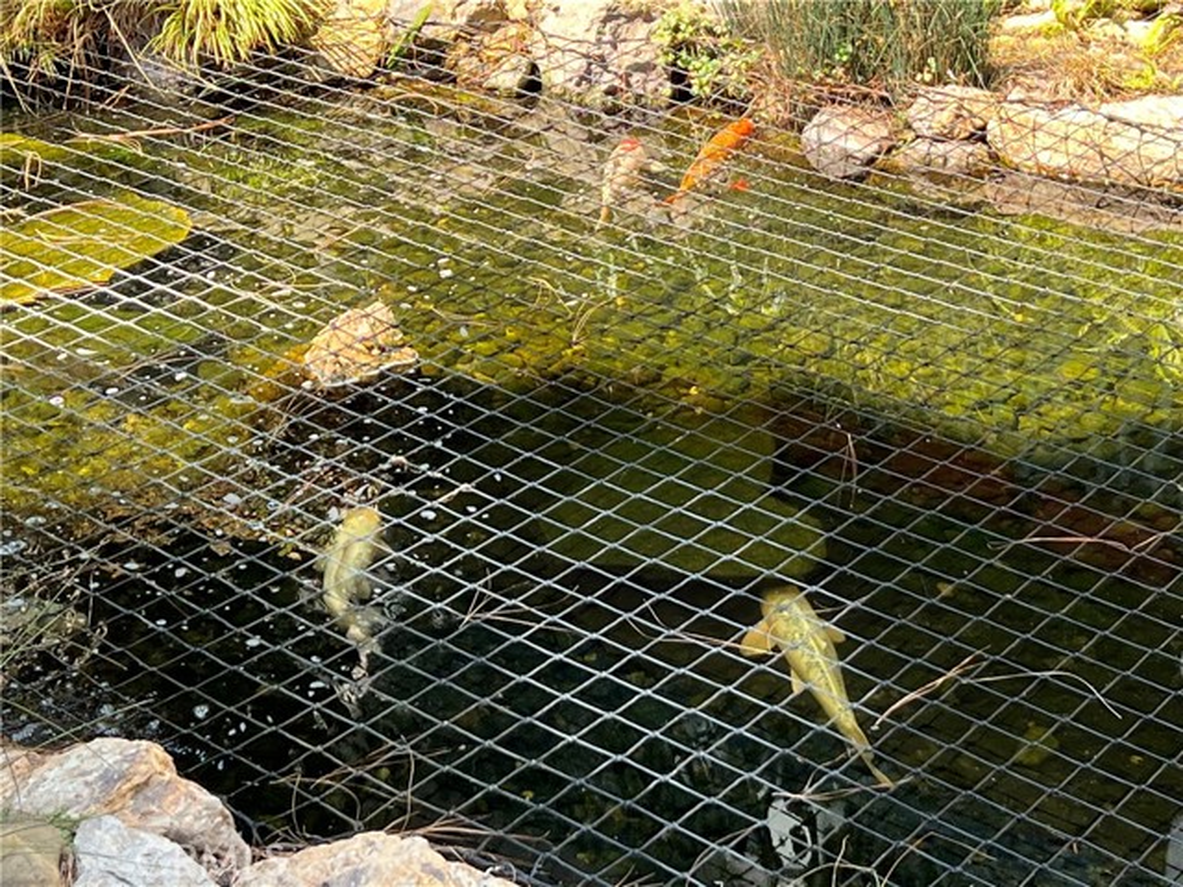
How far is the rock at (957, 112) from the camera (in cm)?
566.0
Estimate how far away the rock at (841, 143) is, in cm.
565.6
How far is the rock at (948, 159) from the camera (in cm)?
563.3
